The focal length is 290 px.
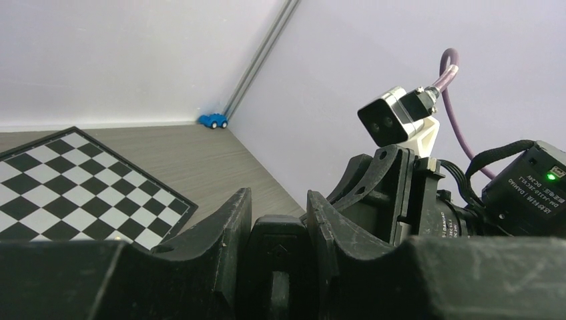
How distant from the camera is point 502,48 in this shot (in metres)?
0.632

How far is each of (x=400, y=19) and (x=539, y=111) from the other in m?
0.377

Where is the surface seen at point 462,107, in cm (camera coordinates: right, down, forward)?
(43.0, -12.8, 68.3)

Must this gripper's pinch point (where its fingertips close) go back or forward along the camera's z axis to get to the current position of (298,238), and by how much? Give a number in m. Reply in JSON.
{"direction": "back", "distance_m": 0.045}

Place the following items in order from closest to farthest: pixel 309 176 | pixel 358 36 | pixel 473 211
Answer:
pixel 473 211
pixel 358 36
pixel 309 176

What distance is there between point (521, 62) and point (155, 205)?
2.730 ft

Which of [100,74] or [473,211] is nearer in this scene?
[473,211]

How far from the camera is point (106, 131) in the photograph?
682 millimetres

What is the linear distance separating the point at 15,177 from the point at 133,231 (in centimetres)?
20.1

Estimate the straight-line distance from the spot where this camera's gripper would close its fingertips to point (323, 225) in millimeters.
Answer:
55

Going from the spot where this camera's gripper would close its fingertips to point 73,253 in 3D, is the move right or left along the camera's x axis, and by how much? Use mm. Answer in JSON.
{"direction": "left", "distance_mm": 22}

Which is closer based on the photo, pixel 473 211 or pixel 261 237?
pixel 261 237

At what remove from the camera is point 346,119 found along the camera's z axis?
0.832 m

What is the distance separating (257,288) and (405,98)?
18.4cm

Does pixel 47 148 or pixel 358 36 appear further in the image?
pixel 358 36

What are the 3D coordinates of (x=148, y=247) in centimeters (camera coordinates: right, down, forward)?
(-23.5, 15.1, 50.1)

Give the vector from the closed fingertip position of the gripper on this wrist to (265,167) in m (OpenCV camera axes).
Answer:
(-0.058, 0.004, 0.840)

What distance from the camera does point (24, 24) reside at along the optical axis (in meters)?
0.470

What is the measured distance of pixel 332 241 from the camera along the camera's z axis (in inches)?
3.25

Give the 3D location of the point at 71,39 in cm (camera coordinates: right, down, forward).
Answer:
(-39.5, -22.6, 53.2)

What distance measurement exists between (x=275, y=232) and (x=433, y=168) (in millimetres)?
131

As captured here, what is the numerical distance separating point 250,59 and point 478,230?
34.21 inches

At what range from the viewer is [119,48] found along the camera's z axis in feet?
1.996

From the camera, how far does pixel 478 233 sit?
0.208m

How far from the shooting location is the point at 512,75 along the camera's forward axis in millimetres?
628

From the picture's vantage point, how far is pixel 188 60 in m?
0.764

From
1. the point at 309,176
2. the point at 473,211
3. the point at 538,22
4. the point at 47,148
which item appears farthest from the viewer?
the point at 309,176
